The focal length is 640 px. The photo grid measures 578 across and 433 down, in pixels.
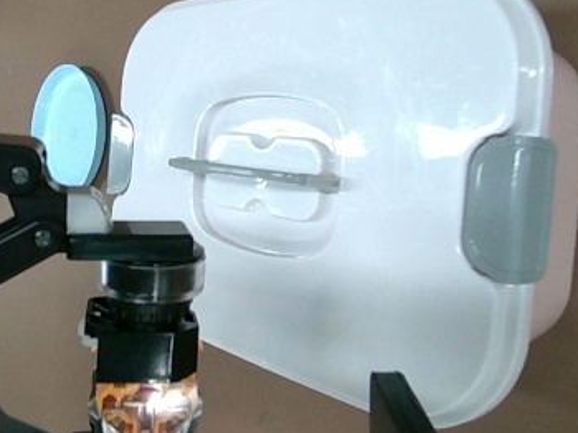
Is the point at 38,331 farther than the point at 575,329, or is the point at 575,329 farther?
the point at 38,331

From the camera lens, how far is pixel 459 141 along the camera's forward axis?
1.023ft

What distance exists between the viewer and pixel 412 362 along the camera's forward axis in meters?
0.335

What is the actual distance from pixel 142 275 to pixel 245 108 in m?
0.231

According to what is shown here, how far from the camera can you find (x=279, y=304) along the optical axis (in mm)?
394

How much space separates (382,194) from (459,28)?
9.1 cm

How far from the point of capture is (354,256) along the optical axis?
1.170ft

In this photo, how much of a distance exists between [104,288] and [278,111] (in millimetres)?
212

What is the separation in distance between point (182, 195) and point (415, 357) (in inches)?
7.73

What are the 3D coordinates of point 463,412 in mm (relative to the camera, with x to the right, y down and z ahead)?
(81, 91, 321)

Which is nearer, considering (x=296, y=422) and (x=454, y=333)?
(x=454, y=333)

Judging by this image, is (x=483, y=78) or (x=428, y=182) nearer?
(x=483, y=78)

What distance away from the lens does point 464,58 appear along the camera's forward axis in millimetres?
308

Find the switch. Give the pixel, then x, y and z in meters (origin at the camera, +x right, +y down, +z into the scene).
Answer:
[146, 372], at (-0.046, 0.050, 0.207)

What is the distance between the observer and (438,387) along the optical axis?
326 mm

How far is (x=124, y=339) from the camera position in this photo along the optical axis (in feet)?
0.671

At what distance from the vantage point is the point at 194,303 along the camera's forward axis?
17.57 inches

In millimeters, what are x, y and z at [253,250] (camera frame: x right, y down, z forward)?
(-23, 21, 409)
